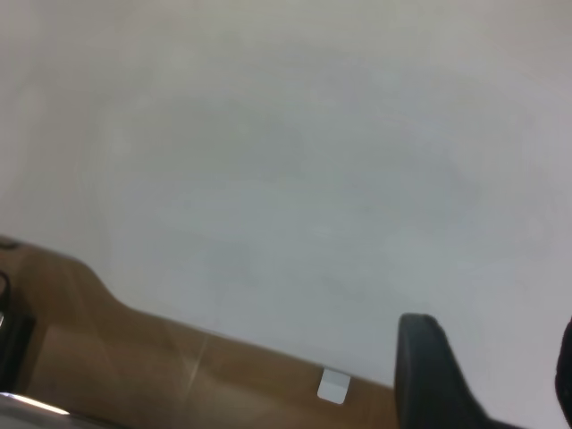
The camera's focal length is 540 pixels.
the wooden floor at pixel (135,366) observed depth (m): 1.26
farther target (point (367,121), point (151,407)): point (151,407)
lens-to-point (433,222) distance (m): 0.46
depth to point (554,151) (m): 0.48
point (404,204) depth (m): 0.46
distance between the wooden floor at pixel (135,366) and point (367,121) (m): 0.98
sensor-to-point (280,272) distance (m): 0.44
